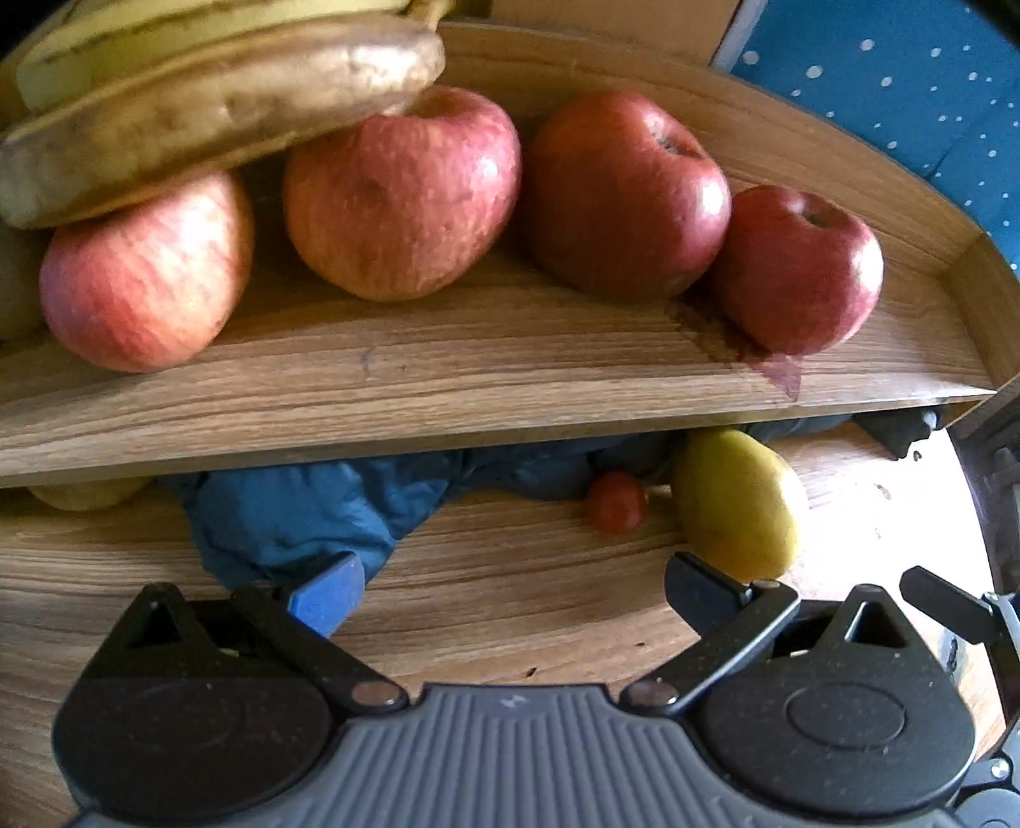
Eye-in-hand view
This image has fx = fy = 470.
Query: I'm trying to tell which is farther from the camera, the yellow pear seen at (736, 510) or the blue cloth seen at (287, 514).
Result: the yellow pear
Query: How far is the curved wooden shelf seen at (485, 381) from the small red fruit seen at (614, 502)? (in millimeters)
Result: about 76 mm
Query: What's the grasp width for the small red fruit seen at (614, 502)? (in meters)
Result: about 0.025 m
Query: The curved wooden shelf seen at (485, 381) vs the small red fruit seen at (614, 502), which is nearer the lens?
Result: the curved wooden shelf
